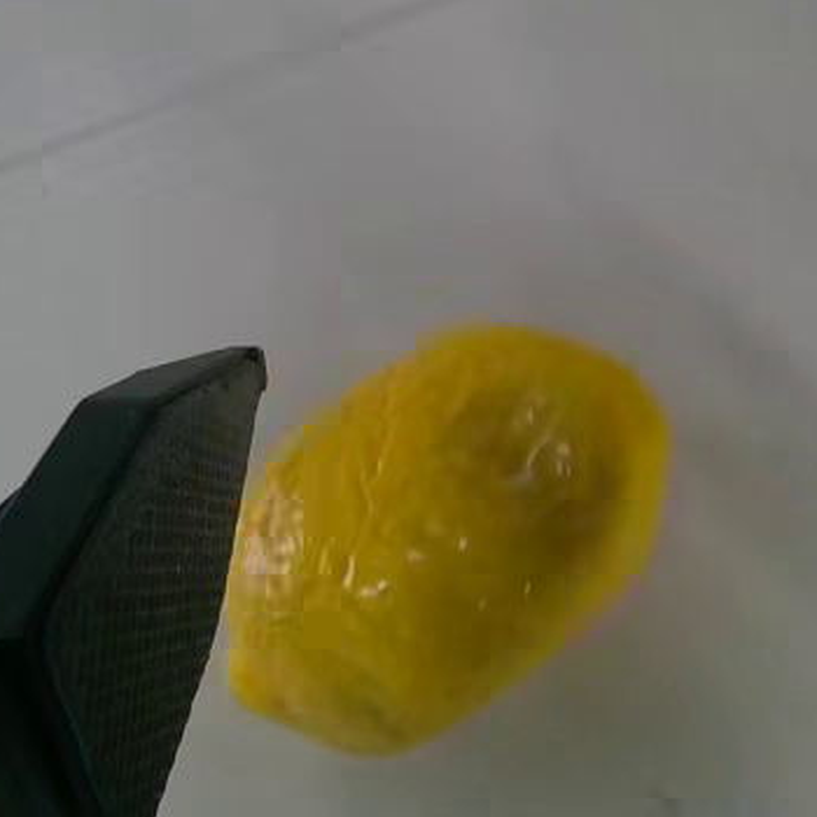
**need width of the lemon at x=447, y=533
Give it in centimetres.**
Approx. 4.8 centimetres

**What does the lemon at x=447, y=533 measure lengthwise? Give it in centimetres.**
Approx. 7.5 centimetres

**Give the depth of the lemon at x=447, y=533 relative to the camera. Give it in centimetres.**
Approx. 12.6 centimetres

